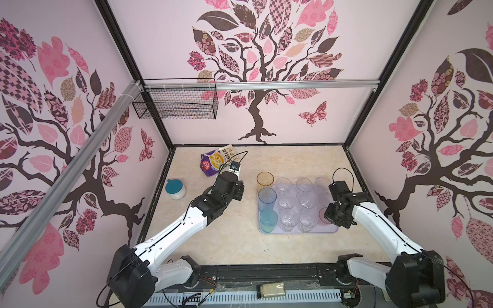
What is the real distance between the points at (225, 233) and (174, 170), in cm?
49.9
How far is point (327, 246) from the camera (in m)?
0.839
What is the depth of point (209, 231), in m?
0.892
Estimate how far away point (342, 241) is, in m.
0.846
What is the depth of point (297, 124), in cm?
116.9
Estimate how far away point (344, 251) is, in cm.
82.4
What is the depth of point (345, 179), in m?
1.065
